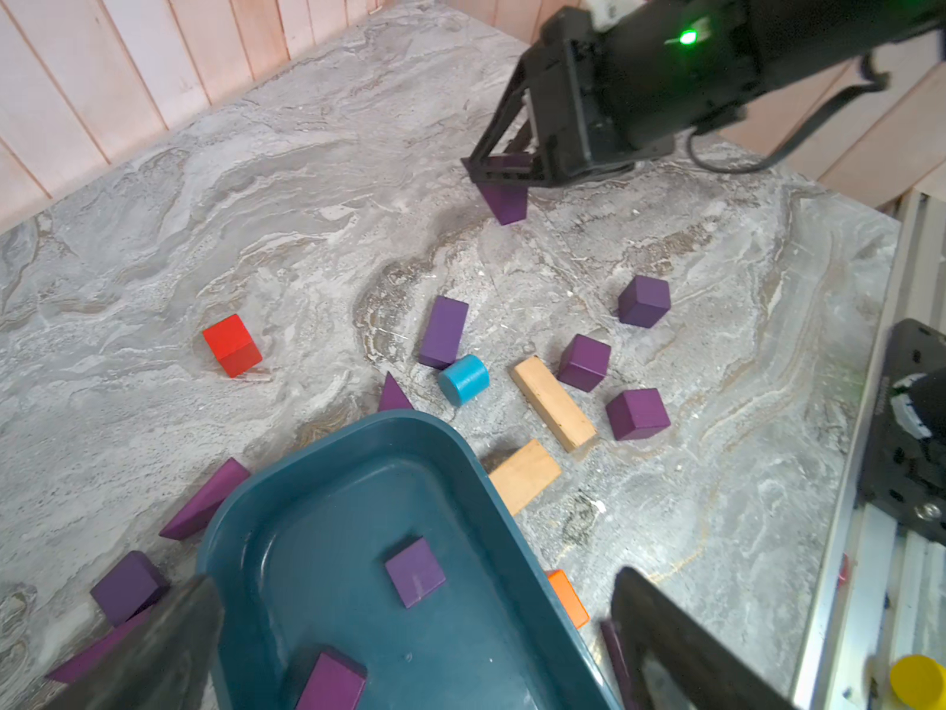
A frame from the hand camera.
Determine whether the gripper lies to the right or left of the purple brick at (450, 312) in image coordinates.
left
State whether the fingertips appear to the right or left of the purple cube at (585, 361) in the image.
left
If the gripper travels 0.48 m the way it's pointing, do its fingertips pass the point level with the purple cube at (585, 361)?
Yes.
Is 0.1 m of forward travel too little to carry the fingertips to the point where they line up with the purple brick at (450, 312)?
Yes.
